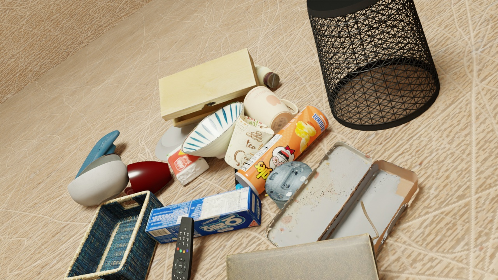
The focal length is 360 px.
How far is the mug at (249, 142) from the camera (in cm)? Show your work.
Opposite edges: (259, 121), (229, 165)
Physical size across the view: about 11.4 cm
Apparent size = sqrt((259 - 229)^2 + (165 - 121)^2) = 53 px
Depth = focal length * physical size / apparent size = 360 * 11.4 / 53 = 77.4 cm
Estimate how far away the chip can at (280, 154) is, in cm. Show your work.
Opposite edges: (244, 187), (321, 111)
Physical size across the view: about 21.6 cm
Apparent size = sqrt((321 - 244)^2 + (187 - 111)^2) = 108 px
Depth = focal length * physical size / apparent size = 360 * 21.6 / 108 = 72.0 cm
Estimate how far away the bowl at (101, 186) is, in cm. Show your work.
Opposite edges: (71, 197), (126, 168)
Physical size across the view: about 14.3 cm
Apparent size = sqrt((126 - 71)^2 + (197 - 168)^2) = 62 px
Depth = focal length * physical size / apparent size = 360 * 14.3 / 62 = 83.0 cm
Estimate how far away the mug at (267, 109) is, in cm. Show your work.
Opposite edges: (246, 94), (289, 121)
Physical size across the view: about 11.6 cm
Apparent size = sqrt((289 - 246)^2 + (121 - 94)^2) = 51 px
Depth = focal length * physical size / apparent size = 360 * 11.6 / 51 = 81.9 cm
